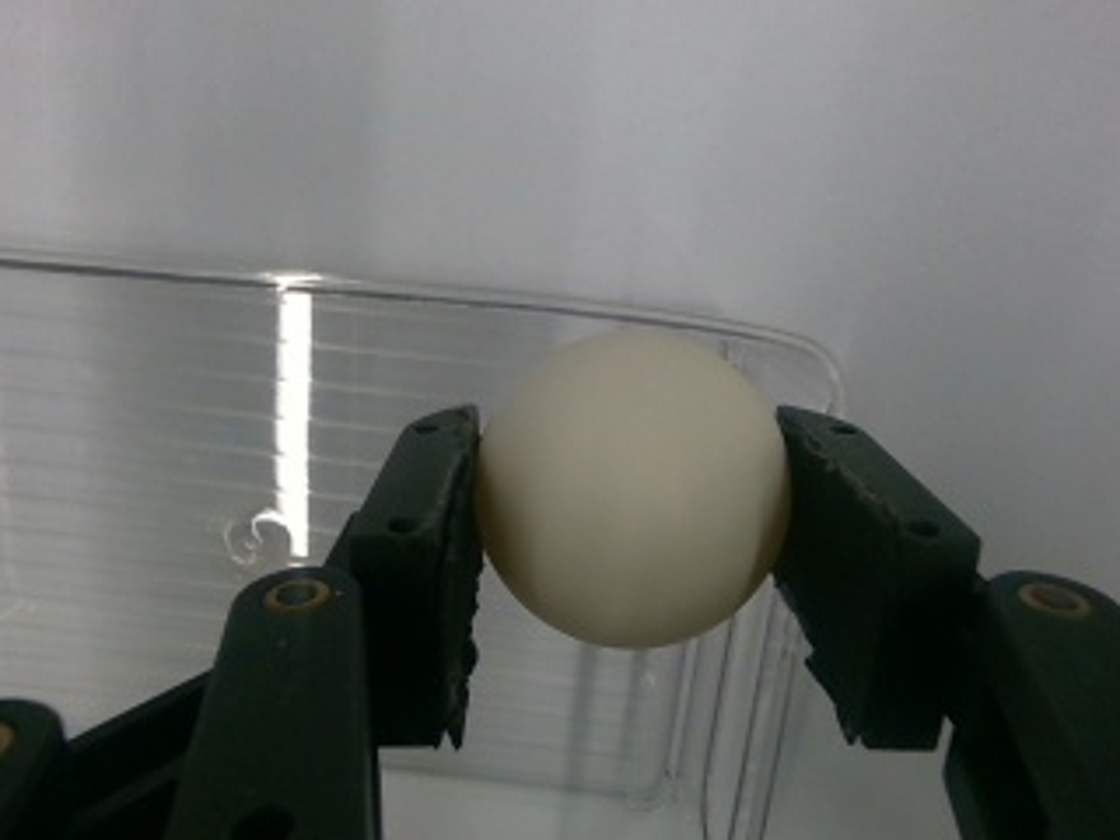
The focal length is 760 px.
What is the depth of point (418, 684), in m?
0.069
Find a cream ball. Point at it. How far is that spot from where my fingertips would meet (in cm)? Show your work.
Where the fingertips would meet: pixel (624, 470), depth ≈ 11.4 cm
Cream ball: pixel (631, 484), depth ≈ 7.7 cm
Ahead = object depth - fingertip depth = 7.7 - 11.4 = -3.7 cm
Right of the fingertips ≈ -0.2 cm
Down from the fingertips ≈ -0.1 cm
Distance = √(ahead² + right² + down²) = √((-3.7)² + (-0.2)² + (-0.1)²) = 3.7 cm
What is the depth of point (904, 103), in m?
0.185
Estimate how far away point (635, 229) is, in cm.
19.6
